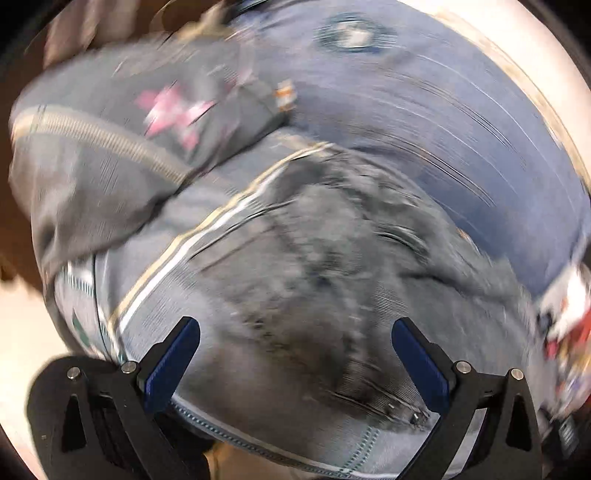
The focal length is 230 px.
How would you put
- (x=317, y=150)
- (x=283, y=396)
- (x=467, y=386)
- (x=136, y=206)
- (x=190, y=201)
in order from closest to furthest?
(x=467, y=386), (x=283, y=396), (x=136, y=206), (x=190, y=201), (x=317, y=150)

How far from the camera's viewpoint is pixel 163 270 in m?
0.175

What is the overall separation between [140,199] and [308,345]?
0.202 metres

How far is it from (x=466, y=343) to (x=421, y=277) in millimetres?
117

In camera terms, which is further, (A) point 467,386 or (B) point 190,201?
(B) point 190,201

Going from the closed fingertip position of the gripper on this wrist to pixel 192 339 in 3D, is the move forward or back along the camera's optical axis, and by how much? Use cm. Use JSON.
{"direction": "back", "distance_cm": 3.5}

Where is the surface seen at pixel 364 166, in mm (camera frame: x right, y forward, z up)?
(138, 412, 168)

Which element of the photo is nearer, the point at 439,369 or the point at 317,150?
the point at 439,369

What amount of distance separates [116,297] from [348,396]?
20.7 centimetres

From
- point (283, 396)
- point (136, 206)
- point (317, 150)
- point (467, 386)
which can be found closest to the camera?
point (467, 386)

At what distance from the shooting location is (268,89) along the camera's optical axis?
12.66 inches

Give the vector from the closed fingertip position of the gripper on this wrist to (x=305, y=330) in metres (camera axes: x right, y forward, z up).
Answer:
(0.009, 0.041, -0.027)

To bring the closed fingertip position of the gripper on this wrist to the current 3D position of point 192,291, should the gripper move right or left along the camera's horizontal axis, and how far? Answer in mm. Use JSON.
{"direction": "left", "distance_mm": 82}

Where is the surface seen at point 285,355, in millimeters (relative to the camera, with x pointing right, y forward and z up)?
(-7, 162, -78)

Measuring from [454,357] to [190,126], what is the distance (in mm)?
411

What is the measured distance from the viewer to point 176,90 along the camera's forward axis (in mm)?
206

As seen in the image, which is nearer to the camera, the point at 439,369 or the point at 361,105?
the point at 439,369

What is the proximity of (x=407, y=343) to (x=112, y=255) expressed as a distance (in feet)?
0.789

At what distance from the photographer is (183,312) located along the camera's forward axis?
15.8cm

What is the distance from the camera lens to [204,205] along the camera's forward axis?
0.713 ft

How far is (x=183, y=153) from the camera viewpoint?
211 mm

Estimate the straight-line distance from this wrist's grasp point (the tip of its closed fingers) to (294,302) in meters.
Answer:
0.051

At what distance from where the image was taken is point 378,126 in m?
0.410

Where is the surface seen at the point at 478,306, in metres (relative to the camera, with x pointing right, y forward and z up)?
(0.284, 0.259, -0.084)

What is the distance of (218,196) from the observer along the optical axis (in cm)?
22.9

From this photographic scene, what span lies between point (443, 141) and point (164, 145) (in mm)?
510

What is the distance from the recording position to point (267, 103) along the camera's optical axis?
0.328m
